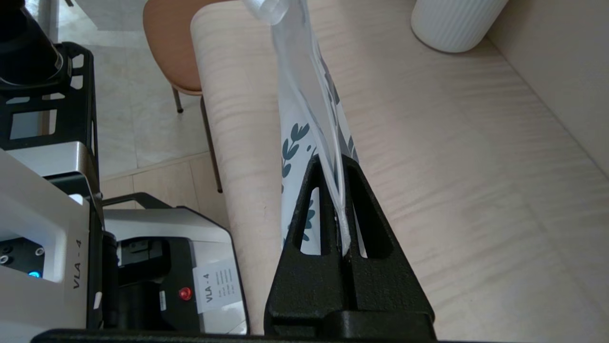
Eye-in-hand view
Do you think the spot at pixel (372,93) or the spot at pixel (456,198) is closer to the camera? -> the spot at pixel (456,198)
What is the Euclidean distance between the spot at pixel (112,88) and the spot at pixel (497,255)? Roughly is fine. -> 156 centimetres
Need depth of the spot at pixel (112,88) from the camera. Roughly is fine. -> 134 centimetres
Which one is farther, camera-wise: the spot at pixel (77,189) or the spot at pixel (487,284)? -> the spot at pixel (77,189)
What distance is the spot at pixel (528,312) from the camera at? Roughly is fine. -> 24 centimetres
The spot at pixel (497,255): more than 10 centimetres from the lens or not? -> yes
How distant is the spot at pixel (528,312) from the spot at pixel (487,284)? Roughly is fine. -> 3 centimetres
The spot at pixel (77,189) and the spot at pixel (372,93): distance? Roughly is fine. -> 42 centimetres
